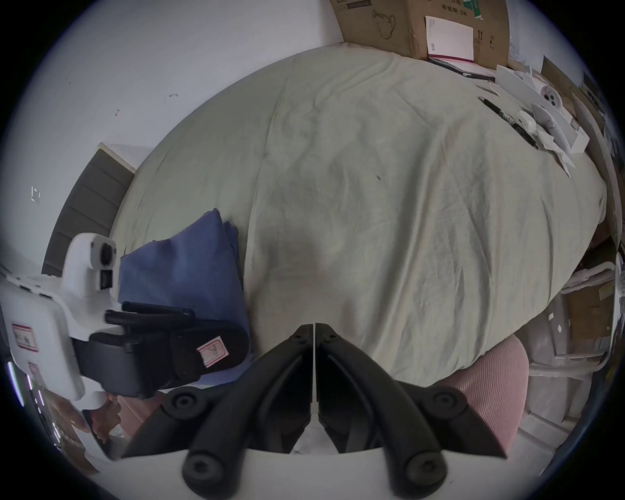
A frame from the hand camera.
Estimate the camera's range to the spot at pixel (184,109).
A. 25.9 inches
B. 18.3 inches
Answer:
A
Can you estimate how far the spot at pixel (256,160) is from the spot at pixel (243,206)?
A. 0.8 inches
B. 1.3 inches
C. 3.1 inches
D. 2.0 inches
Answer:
C
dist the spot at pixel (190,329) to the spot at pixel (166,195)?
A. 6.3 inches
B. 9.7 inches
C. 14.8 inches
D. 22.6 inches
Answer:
C
